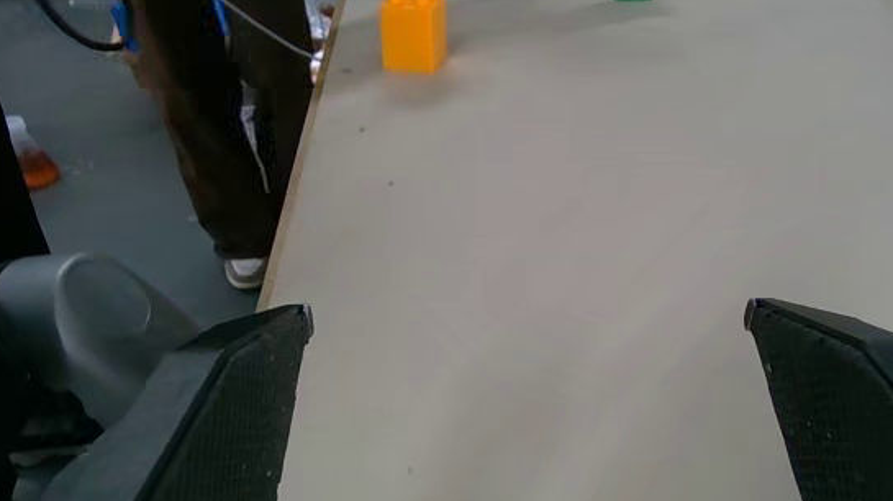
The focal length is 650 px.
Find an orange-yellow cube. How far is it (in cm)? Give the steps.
Pixel: (412, 17)
Edge pixels: (380, 28), (446, 28)
Apparent span = 446 - 380 = 66 px
True span ≈ 3.8 cm
Depth = focal length · true span / apparent span = 650 · 3.8 / 66 = 37.4 cm
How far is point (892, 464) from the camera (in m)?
0.067
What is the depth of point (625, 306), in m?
0.228
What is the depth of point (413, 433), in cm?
18.6
